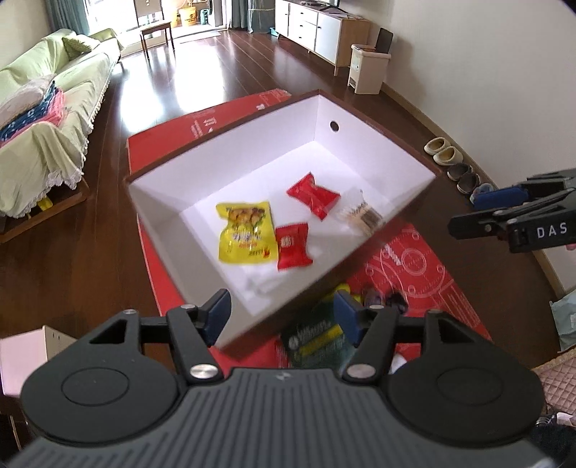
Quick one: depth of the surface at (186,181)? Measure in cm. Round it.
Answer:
36 centimeters.
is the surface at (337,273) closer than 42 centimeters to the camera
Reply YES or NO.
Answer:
YES.
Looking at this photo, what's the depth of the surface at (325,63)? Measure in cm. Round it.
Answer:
226 centimeters.
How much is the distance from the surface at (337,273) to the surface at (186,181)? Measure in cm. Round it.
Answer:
24 centimeters.
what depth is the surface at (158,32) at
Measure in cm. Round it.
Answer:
279 centimeters.
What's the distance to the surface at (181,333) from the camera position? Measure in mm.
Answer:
78 millimeters.
